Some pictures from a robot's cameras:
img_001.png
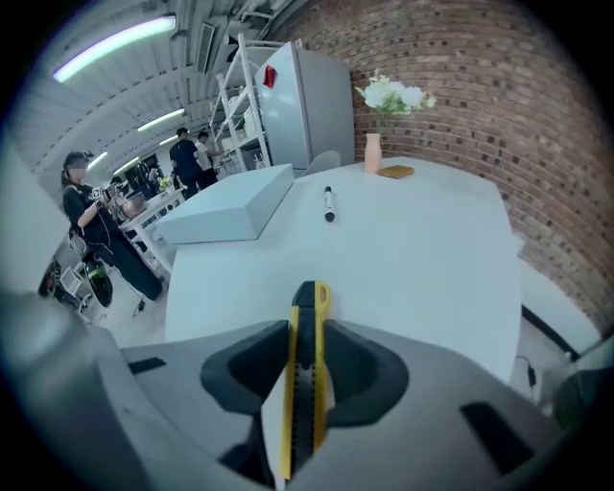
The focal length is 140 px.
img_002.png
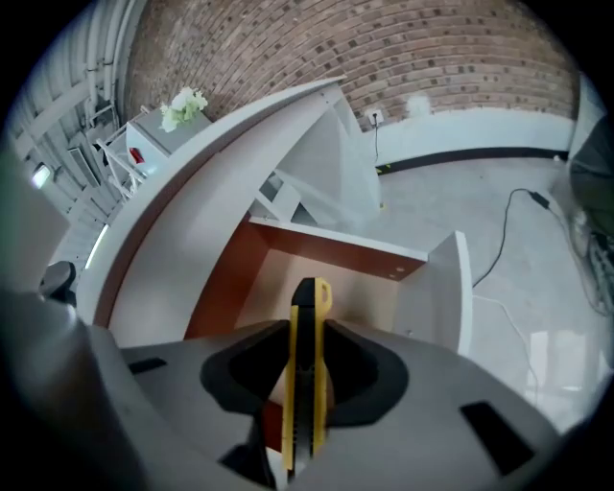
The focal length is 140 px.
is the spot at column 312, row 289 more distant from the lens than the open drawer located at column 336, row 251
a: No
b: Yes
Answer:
a
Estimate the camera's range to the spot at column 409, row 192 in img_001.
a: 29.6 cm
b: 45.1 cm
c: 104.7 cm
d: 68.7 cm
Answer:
a
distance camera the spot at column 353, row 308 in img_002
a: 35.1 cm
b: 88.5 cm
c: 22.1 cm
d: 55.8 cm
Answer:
c
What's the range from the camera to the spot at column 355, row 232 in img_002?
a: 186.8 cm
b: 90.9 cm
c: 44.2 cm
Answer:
b
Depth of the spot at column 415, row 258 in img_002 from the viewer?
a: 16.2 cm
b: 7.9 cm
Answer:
a
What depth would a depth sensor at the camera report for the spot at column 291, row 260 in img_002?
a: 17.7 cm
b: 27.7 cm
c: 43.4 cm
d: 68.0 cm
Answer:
b
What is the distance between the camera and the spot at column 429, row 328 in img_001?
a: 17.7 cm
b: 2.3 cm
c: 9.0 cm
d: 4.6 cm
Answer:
c
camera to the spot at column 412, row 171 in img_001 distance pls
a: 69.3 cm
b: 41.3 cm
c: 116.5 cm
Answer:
b
